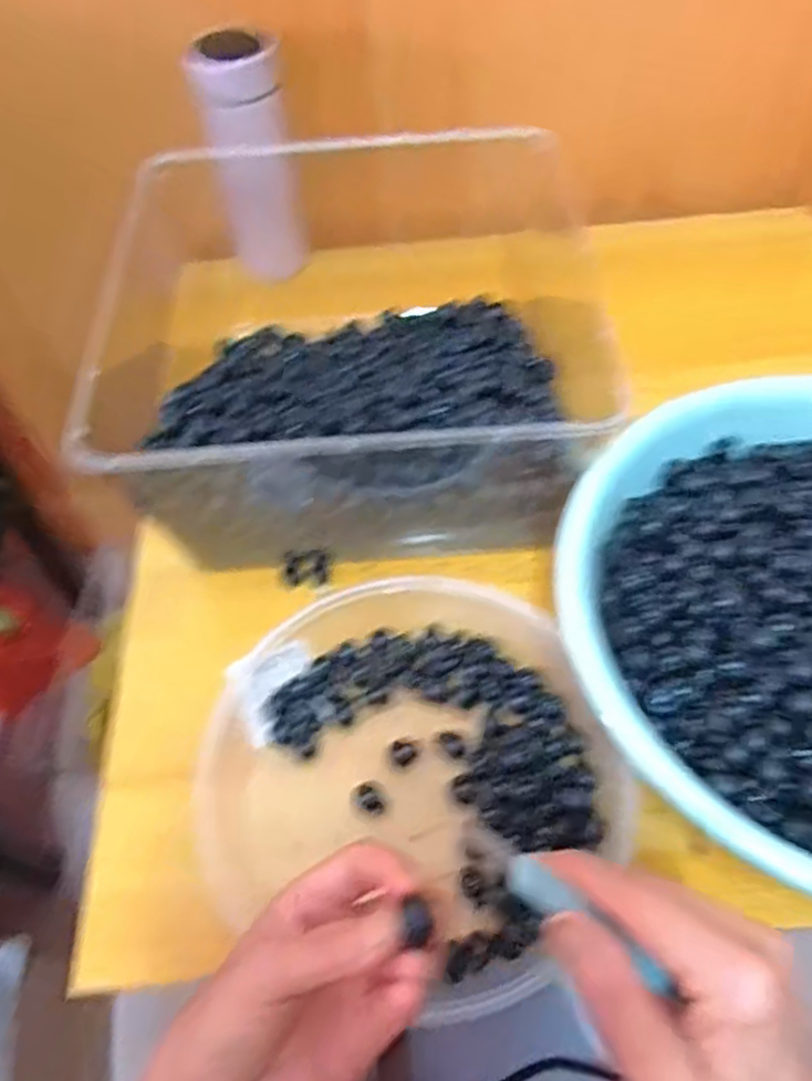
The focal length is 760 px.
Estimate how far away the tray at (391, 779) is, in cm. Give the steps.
Edges: (420, 577), (420, 1027)
Physical size ≈ 24.9 cm
Size in the image = 1027 - 577 = 450 px
Distance from the camera = focal length · physical size / size in the image = 760 · 24.9 / 450 = 42.1 cm
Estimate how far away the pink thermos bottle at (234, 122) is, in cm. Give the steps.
Edges: (226, 27), (265, 277)
Physical size ≈ 20.6 cm
Size in the image = √((265 - 226)² + (277 - 27)²) = 253 px
Distance from the camera = focal length · physical size / size in the image = 760 · 20.6 / 253 = 61.9 cm
